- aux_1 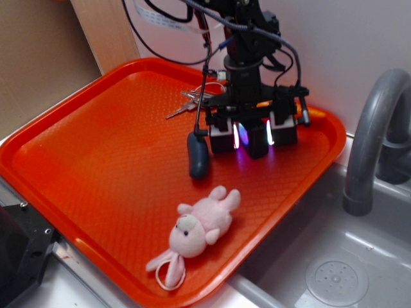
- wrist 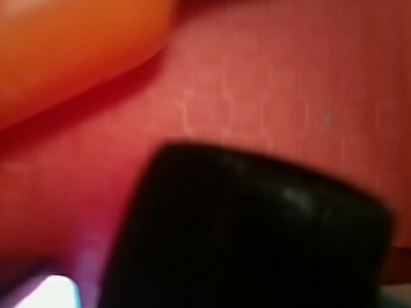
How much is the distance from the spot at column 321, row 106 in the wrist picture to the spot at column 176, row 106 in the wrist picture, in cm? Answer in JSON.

{"answer_cm": 4.5}

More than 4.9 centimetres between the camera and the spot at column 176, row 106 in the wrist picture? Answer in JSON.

{"answer": true}

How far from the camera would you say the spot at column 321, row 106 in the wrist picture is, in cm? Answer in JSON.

{"answer_cm": 9.9}

